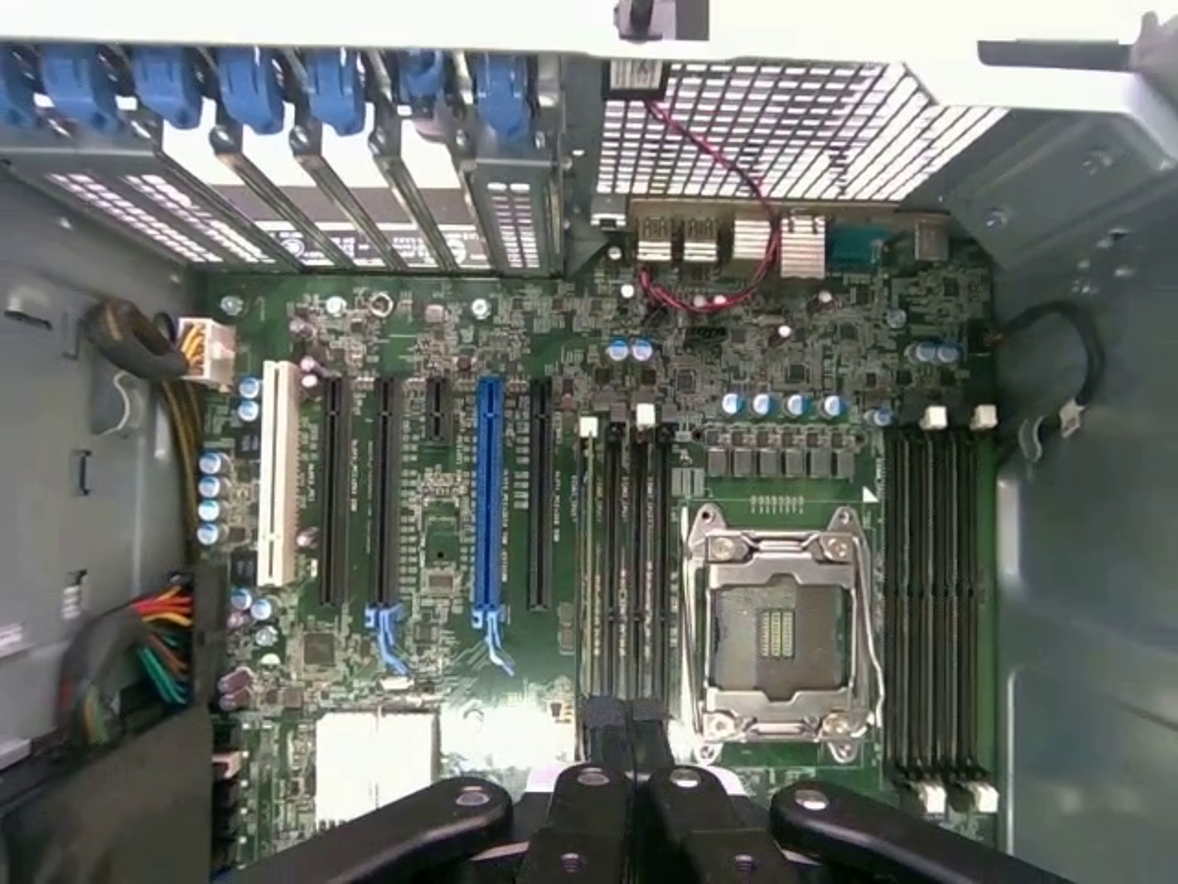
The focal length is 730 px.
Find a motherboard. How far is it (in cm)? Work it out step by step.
Position in the image: (508, 501)
Edges: (229, 570), (990, 534)
Span in the image = sqrt((990 - 229)^2 + (570 - 534)^2) = 762 px
Physical span: about 30.9 cm
Depth = focal length * physical span / span in the image = 730 * 30.9 / 762 = 29.6 cm
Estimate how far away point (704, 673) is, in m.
0.29
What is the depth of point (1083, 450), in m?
0.25
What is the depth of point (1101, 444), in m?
0.24
